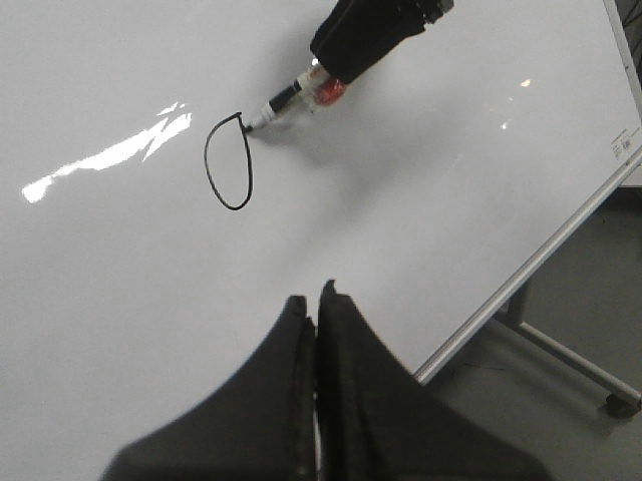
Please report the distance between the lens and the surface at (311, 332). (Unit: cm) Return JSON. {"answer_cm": 11.4}
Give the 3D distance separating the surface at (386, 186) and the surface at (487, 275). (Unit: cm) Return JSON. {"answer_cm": 16.5}
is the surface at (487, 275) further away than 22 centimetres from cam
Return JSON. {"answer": true}
